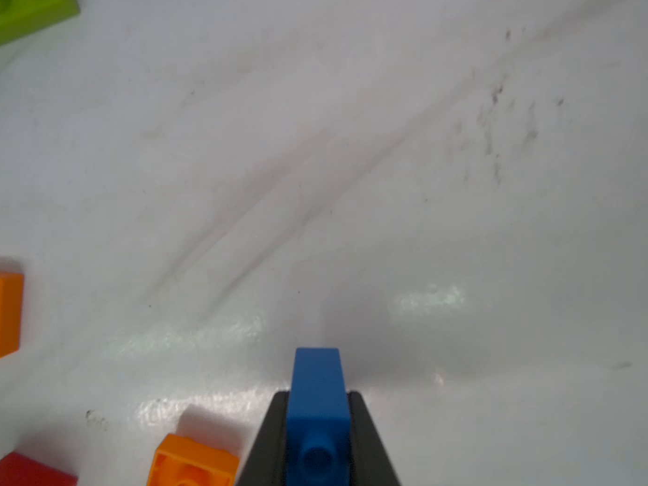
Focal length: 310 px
Prompt: Distance, the point at (462, 419) to the blue brick at (317, 370) (centimeters)? Use a full sentence.
Response: Taking depth into account, the point at (462, 419) and the blue brick at (317, 370) are 7.5 cm apart.

Prompt: Distance, the point at (40, 25) to the point at (592, 25) (centimeters)? Use a full sentence.
Response: Taking depth into account, the point at (40, 25) and the point at (592, 25) are 22.1 cm apart.

Prompt: Distance, the point at (373, 23) to the point at (50, 159) (centimeters)? Use a full sentence.
Response: Taking depth into account, the point at (373, 23) and the point at (50, 159) are 14.3 cm apart.

Prompt: Distance, the point at (392, 259) to the point at (101, 417) (centimeters)? Use a full sentence.
Response: Taking depth into account, the point at (392, 259) and the point at (101, 417) are 13.9 cm apart.

Prompt: More than 20 cm between the camera and the blue brick at (317, 370)? Return a boolean.
Response: False

Prompt: Estimate the distance from the camera to the point at (101, 417). (in centimeters) Use a full sentence.
Response: The point at (101, 417) has a depth from the camera of 13.3 cm.

Prompt: Find the distance between the point at (40, 25) and the camera. (in centimeters) Use a full sentence.
Response: From the lens, the point at (40, 25) is about 12.2 cm away.

